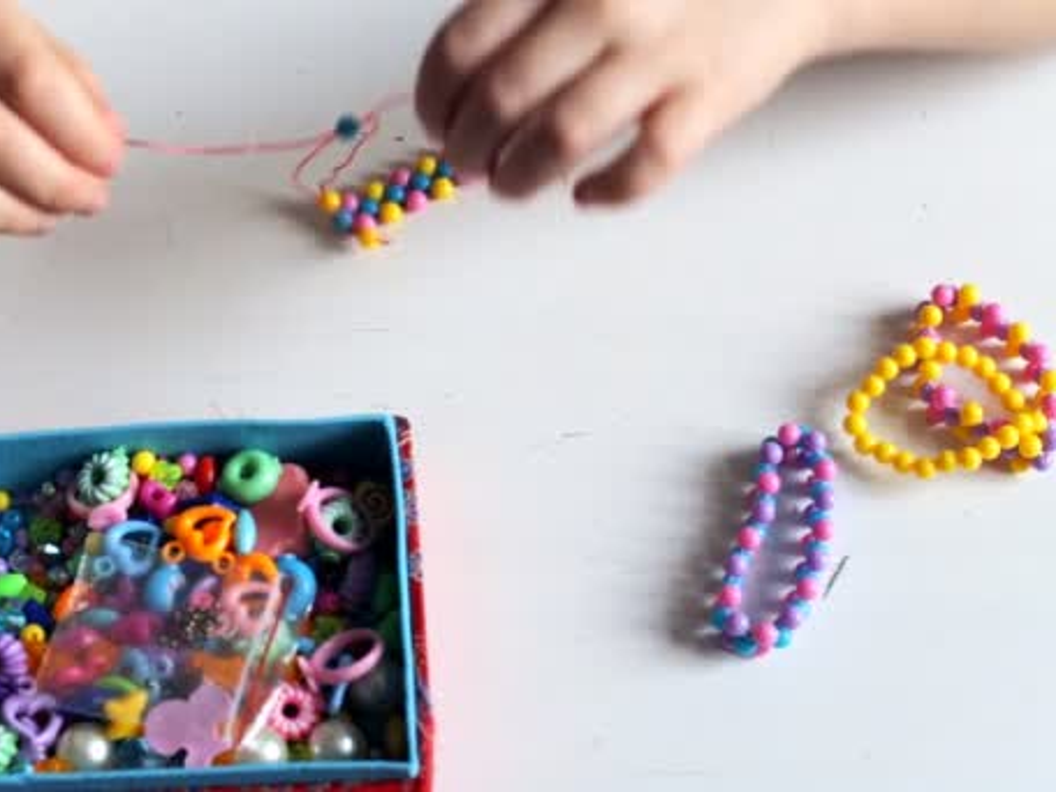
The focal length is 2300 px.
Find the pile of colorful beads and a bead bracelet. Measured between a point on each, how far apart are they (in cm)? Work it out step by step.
Pile of colorful beads: at (91, 624), depth: about 58.3 cm
Bead bracelet: at (758, 529), depth: about 58.5 cm
Gap across the image: about 17.1 cm
Depth gap = 58.5 - 58.3 = 0.2 cm
Total distance = sqrt(gap across the image^2 + depth gap^2) = sqrt(17.1^2 + 0.2^2) = 17.1 cm
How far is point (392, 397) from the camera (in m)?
0.604
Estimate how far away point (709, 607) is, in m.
0.578
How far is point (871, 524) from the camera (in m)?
0.579
